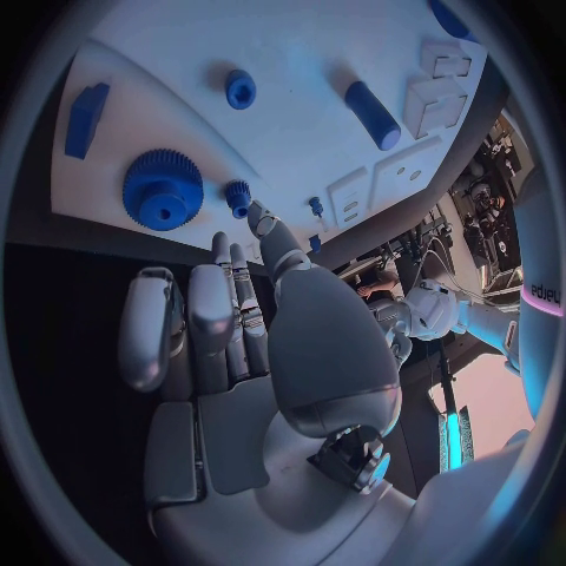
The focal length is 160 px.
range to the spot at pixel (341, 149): 12.2 centimetres
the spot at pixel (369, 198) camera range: 21.4 centimetres
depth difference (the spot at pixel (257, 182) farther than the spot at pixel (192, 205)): 2.7 centimetres
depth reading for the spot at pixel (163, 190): 7.9 centimetres
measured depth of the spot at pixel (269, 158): 10.7 centimetres
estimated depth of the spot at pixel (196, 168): 9.3 centimetres
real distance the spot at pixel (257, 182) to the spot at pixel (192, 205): 6.0 centimetres
